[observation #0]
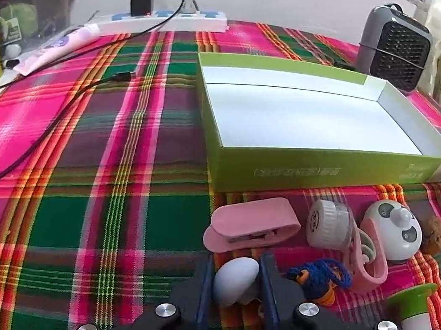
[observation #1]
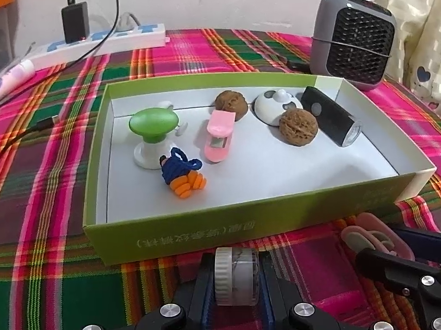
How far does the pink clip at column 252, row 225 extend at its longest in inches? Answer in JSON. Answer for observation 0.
{"answer_in": 1.9}
